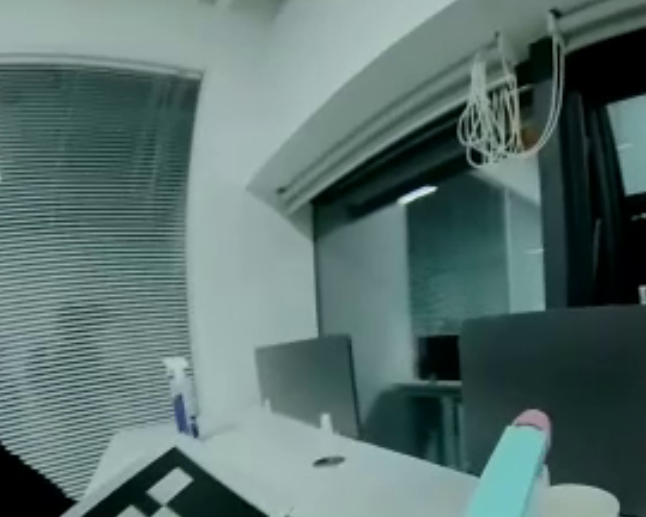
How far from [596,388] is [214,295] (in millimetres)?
1659

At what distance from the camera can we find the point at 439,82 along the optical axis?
107.0 cm

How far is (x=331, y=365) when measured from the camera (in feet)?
2.838

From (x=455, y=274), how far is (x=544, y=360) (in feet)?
3.524

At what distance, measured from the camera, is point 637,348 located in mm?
255

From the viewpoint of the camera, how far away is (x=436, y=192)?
1.521 meters

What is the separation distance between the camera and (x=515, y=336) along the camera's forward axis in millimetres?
399

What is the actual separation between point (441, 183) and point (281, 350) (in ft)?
2.863

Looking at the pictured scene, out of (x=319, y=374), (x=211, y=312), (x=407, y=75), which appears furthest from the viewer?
(x=211, y=312)

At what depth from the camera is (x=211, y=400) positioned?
161.9 cm

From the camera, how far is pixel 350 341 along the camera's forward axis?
0.798 m

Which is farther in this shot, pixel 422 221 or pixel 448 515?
pixel 422 221

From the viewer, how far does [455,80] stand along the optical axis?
1.016 m

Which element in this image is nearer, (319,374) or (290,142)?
(319,374)

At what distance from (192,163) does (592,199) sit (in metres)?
1.657

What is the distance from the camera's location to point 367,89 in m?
1.198

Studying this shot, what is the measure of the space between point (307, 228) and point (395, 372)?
0.882 metres

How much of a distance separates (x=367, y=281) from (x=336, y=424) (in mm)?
1016

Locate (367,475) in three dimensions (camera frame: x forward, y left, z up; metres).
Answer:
(0.558, -0.053, -0.364)

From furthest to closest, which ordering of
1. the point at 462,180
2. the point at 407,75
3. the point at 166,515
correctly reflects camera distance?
the point at 462,180, the point at 407,75, the point at 166,515

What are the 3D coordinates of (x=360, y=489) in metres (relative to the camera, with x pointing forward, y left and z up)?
(0.502, -0.035, -0.353)

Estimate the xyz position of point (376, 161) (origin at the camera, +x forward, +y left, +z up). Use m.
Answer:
(1.670, -0.213, 0.422)

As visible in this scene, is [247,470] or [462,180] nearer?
[247,470]
